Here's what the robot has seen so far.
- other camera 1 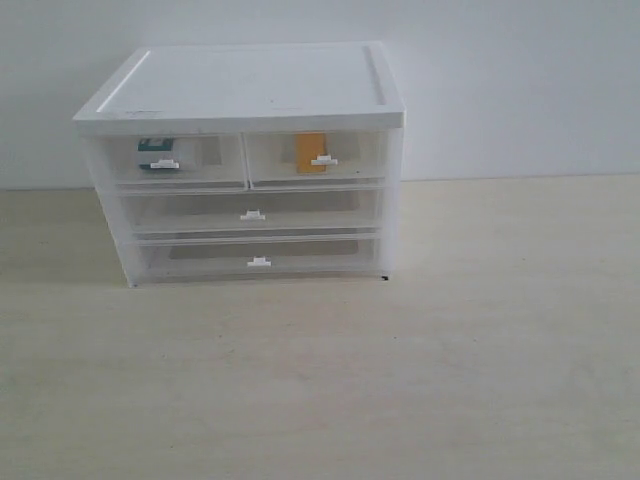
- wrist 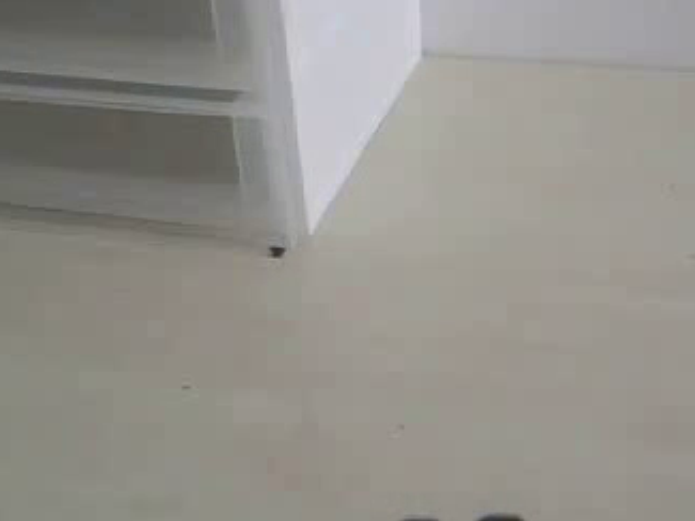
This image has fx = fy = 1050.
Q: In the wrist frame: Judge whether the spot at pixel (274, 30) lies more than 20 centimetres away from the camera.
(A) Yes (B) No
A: A
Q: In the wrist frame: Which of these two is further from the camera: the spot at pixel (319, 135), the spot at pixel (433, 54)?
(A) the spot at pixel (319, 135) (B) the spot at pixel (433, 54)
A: B
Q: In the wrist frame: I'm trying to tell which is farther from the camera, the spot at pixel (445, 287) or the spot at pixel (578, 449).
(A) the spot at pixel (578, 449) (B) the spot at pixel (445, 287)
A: B
